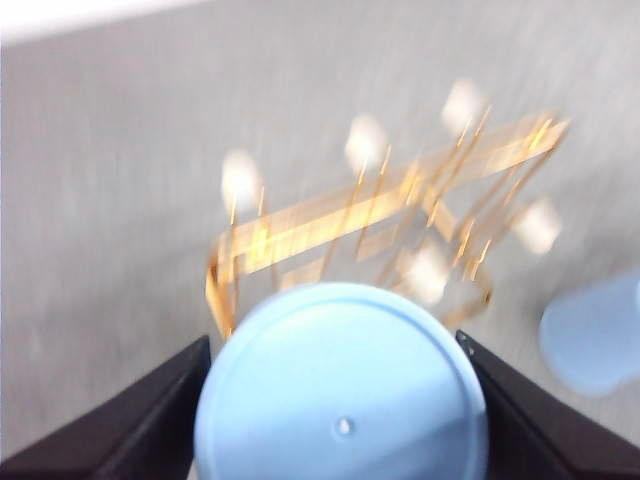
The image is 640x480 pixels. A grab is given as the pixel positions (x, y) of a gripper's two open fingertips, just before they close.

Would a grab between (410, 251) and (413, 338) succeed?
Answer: Yes

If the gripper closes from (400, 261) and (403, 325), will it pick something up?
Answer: Yes

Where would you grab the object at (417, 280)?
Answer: [[385, 272], [438, 313]]

